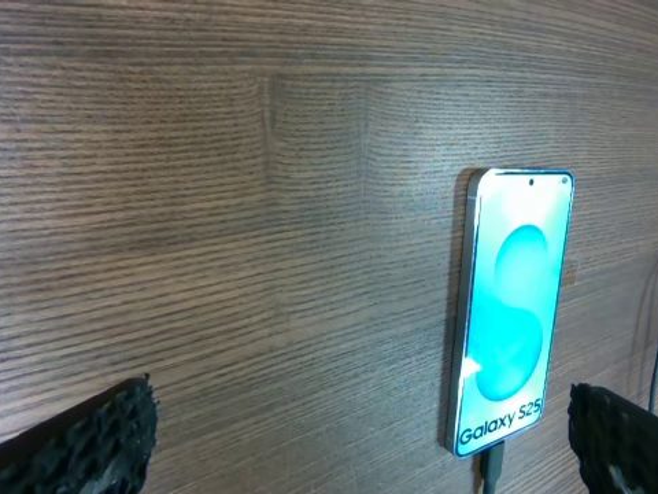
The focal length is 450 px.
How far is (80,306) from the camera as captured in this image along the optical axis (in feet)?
0.430

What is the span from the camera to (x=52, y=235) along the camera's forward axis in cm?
12.5

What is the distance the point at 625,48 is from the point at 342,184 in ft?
0.642

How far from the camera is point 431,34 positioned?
0.169 meters

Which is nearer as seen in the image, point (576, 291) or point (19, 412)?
point (19, 412)

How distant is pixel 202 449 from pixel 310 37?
5.67 inches

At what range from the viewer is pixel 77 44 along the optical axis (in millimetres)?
119

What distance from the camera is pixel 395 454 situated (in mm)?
205

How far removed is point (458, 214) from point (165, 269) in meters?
0.122

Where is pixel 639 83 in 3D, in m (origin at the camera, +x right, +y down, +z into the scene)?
(0.183, -0.097, 0.244)

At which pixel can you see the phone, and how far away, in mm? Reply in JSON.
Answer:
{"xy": [514, 309], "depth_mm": 212}

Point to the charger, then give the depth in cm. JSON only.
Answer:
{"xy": [492, 472], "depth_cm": 23.8}

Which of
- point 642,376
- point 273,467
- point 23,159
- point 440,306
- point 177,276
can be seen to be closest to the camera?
point 23,159

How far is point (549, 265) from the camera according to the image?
0.218 meters

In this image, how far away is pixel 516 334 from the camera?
0.710 feet

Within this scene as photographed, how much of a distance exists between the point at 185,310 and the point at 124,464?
0.062 meters

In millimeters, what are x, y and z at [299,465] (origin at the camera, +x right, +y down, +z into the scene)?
(-11, 88, 179)

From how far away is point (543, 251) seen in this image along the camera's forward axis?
0.213m

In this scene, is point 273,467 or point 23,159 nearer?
point 23,159
